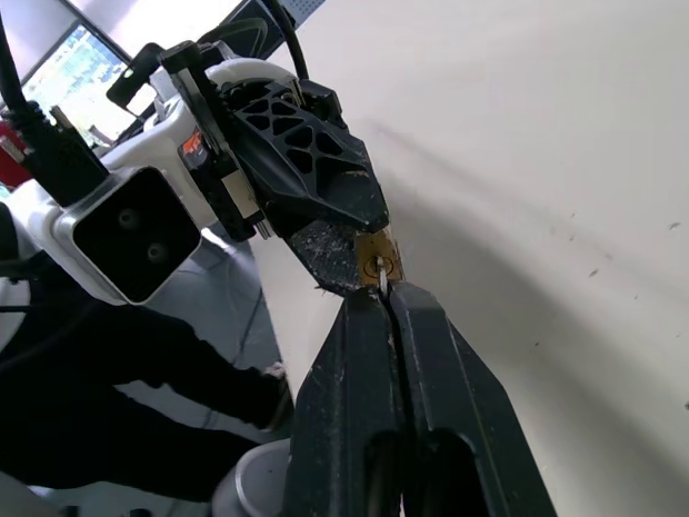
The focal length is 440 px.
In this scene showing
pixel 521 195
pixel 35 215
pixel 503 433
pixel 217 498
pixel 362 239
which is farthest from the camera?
pixel 217 498

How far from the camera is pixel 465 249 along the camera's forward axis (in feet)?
0.707

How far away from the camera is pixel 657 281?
155 millimetres

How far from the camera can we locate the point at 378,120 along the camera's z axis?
330 millimetres

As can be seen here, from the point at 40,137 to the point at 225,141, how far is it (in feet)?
0.181

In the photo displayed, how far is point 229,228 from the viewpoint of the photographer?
16.9 cm

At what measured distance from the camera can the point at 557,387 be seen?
15.7 centimetres

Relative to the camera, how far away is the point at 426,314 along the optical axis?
7.7cm

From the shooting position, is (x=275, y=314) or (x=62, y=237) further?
(x=275, y=314)

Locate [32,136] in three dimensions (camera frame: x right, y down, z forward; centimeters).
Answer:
(-9.4, -3.7, 12.9)

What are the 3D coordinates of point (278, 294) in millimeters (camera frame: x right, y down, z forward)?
(-43, 23, 287)

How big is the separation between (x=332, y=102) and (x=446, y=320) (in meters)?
0.095

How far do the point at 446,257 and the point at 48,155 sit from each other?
6.70 inches

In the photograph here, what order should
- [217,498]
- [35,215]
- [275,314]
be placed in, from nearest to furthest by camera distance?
1. [35,215]
2. [275,314]
3. [217,498]

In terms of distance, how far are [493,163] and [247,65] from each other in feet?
0.458

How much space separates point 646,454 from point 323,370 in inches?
4.76

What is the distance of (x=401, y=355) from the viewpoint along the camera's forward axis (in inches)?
2.82

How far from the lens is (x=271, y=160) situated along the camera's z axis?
0.122 m

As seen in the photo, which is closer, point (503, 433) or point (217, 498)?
point (503, 433)

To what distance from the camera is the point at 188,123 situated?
16.7 cm

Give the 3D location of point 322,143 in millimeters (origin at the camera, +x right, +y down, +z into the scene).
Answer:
(-6, -31, 118)

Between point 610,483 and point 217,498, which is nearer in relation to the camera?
point 610,483

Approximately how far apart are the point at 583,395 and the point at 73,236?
0.176 meters
